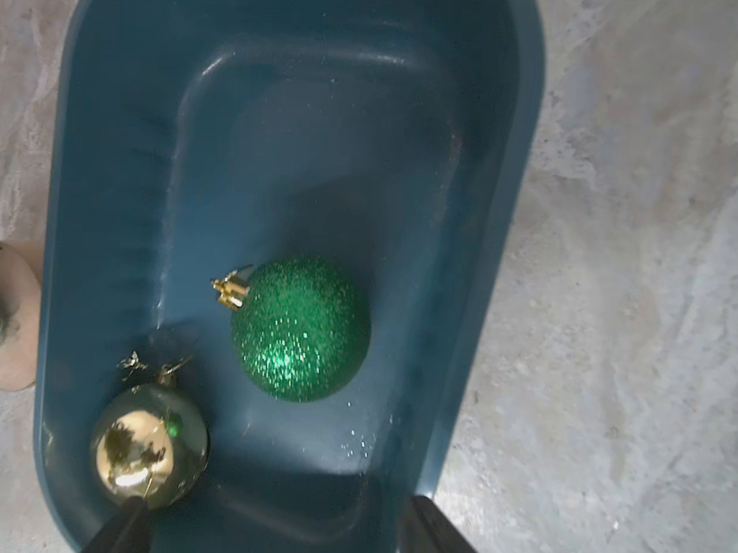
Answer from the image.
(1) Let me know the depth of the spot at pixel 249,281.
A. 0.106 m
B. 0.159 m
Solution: B
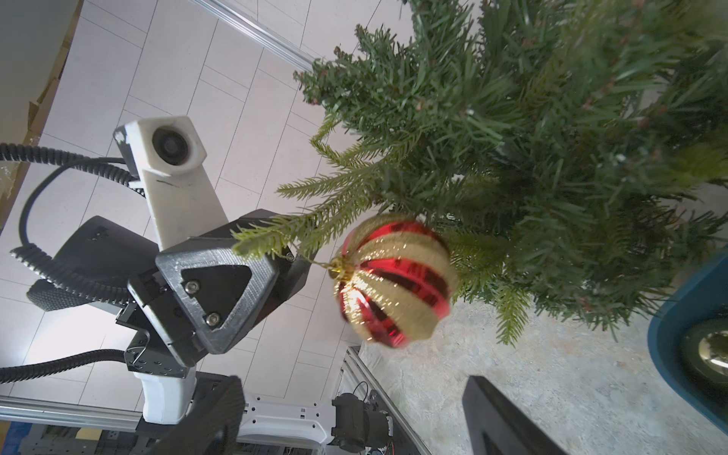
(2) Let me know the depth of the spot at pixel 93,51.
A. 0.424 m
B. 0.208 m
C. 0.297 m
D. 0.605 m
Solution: D
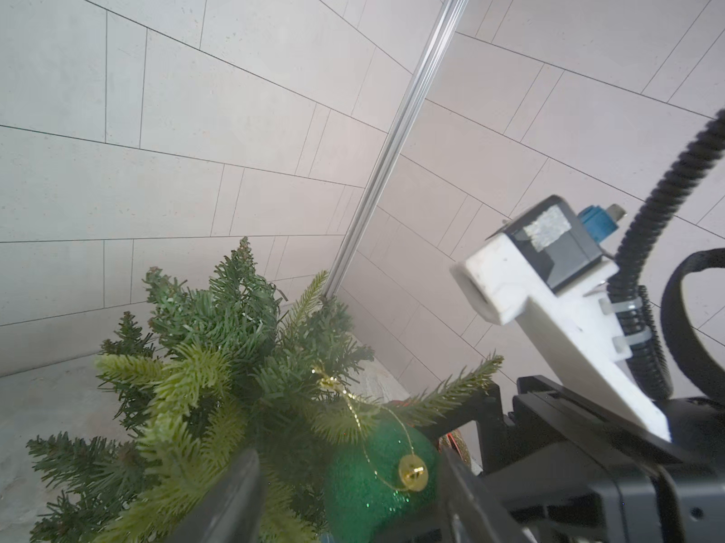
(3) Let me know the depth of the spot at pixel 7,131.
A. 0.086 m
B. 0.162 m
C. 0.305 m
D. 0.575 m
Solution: C
